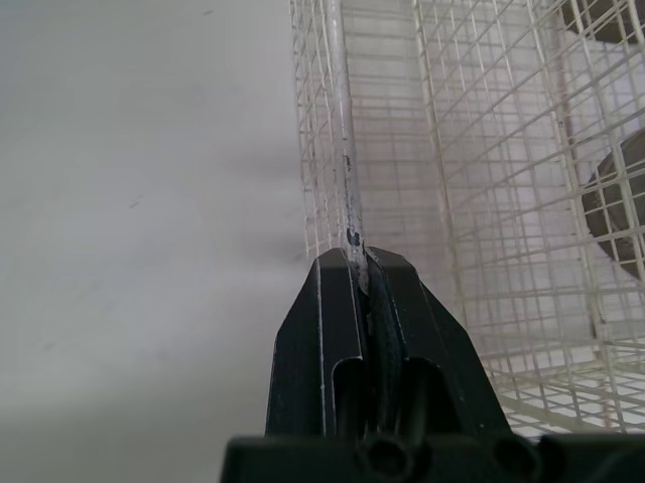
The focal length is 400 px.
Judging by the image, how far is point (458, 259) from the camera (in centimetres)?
19.0

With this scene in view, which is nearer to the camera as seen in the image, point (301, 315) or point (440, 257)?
point (301, 315)

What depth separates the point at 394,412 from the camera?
64mm

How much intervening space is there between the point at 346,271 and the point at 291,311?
1.4 cm

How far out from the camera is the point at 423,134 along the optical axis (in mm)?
203

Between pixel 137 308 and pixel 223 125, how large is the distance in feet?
0.290

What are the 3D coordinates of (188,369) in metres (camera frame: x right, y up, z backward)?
(-0.055, -0.052, -0.160)

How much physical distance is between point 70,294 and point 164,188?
5.7 centimetres

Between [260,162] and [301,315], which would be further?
[260,162]

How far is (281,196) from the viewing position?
180 millimetres

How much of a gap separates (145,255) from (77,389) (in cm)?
5.8

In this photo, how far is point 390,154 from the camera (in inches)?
7.81

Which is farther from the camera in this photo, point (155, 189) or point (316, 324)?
point (155, 189)

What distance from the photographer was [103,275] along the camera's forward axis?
0.525 ft

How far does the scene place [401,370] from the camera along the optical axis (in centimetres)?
6.1

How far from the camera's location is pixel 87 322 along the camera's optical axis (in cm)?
15.6

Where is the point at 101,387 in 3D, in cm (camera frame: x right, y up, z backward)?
(-8.7, -5.7, -15.3)

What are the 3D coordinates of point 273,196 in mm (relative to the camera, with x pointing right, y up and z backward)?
(-22, 20, -179)

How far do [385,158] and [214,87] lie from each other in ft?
0.290

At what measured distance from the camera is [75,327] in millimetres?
155

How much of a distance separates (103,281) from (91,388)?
0.138ft
